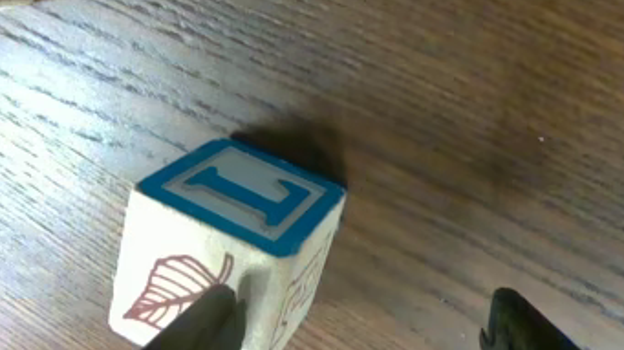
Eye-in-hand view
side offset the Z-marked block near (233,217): Left by 21 mm
